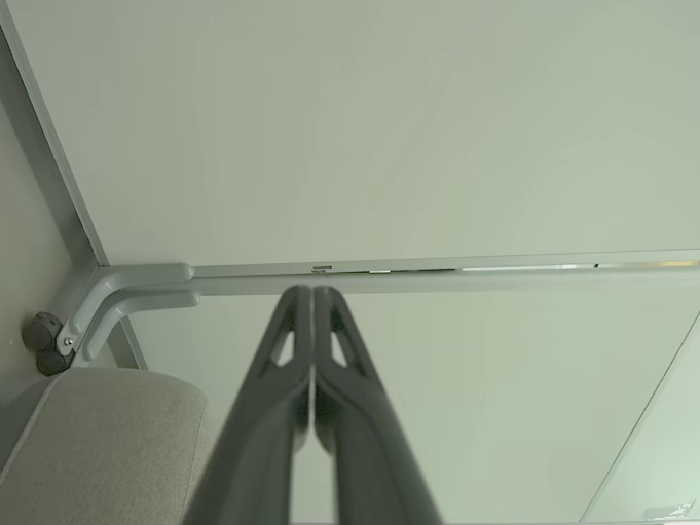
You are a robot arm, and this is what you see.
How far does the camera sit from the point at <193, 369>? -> 41.8 in.
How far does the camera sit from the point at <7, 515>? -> 20.0 in.
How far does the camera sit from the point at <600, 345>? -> 42.5 in.
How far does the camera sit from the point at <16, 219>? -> 29.7 in.
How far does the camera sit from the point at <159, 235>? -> 33.9 in.
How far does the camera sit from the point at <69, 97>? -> 28.0 in.
